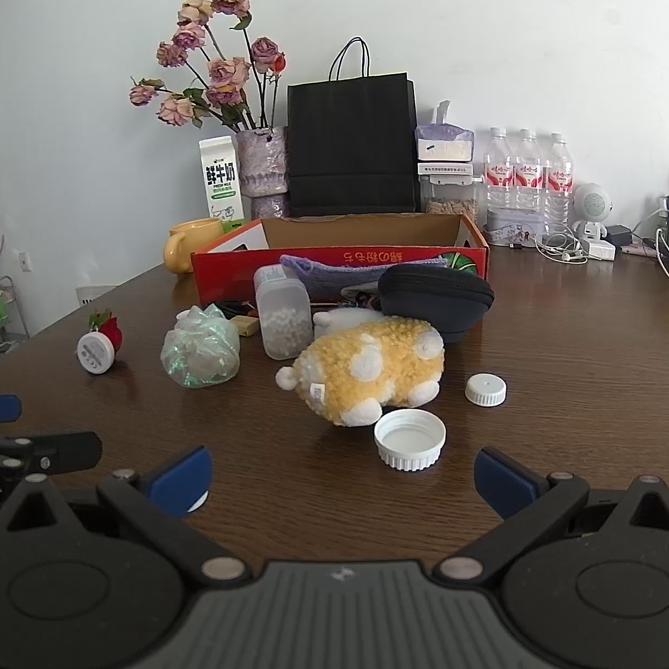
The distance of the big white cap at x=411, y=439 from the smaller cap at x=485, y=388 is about 8.0 centimetres.
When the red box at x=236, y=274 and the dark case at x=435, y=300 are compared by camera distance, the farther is the red box.
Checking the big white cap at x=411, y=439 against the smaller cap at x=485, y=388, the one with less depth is the big white cap.
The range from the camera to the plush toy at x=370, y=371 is 22.3 centimetres.
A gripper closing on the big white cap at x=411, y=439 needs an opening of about 4.0 centimetres.
